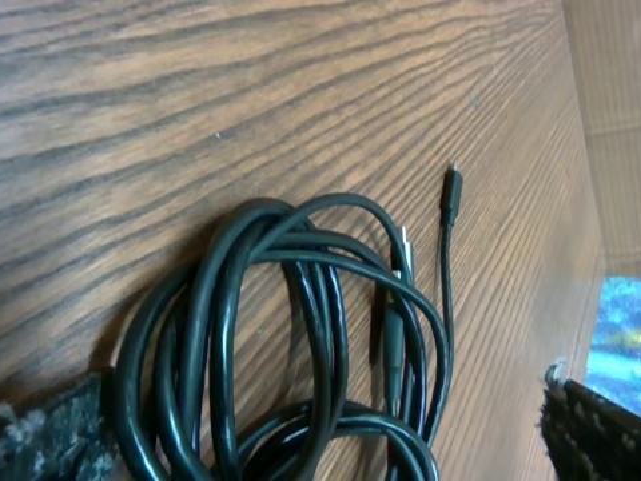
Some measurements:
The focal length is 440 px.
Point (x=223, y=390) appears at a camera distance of 0.104 meters.
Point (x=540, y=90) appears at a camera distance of 0.383 meters.
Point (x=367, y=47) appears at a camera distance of 0.183 meters.
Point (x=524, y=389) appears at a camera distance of 0.308 meters.
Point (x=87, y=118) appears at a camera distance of 0.099 meters.
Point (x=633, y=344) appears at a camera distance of 0.648 meters.
